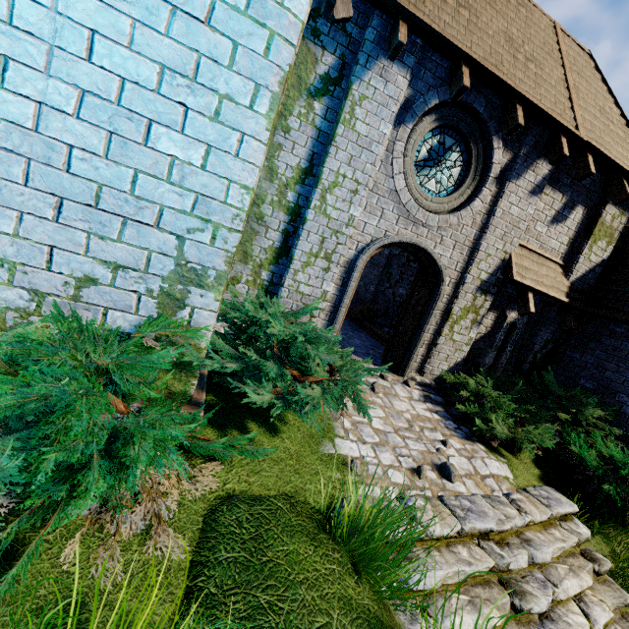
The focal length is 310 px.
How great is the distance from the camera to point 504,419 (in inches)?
239

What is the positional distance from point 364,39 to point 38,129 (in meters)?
5.10

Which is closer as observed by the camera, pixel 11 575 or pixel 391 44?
pixel 11 575

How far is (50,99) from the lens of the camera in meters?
2.19

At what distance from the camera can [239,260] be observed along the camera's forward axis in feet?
18.8

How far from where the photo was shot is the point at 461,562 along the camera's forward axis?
11.1 feet

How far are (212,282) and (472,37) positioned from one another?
648cm

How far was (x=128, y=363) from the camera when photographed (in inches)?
84.8

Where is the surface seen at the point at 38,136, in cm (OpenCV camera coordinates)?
(-195, -126, 222)

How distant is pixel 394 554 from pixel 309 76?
6749mm

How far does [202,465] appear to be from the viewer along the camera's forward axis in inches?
110

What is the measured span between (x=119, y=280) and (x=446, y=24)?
6.55m

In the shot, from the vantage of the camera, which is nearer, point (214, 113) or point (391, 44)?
point (214, 113)

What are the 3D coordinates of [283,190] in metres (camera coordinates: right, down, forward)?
(-0.55, -2.21, 5.60)

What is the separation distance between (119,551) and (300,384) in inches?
79.2

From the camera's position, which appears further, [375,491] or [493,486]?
[493,486]

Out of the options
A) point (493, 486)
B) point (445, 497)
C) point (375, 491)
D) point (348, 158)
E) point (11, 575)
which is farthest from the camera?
point (348, 158)

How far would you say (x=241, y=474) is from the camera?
304 centimetres

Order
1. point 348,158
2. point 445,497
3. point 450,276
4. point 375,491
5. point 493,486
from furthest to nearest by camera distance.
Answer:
point 450,276
point 348,158
point 493,486
point 445,497
point 375,491

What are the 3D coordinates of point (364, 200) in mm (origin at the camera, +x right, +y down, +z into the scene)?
(923, -2129, 5848)

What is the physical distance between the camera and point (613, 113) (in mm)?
7605

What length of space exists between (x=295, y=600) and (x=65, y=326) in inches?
91.1

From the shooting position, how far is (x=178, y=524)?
232 centimetres
